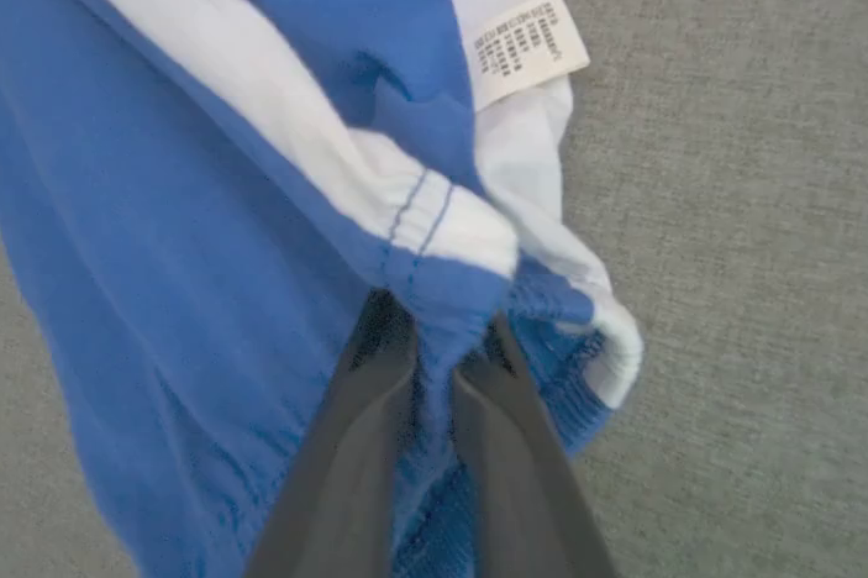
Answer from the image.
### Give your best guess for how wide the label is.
27 mm

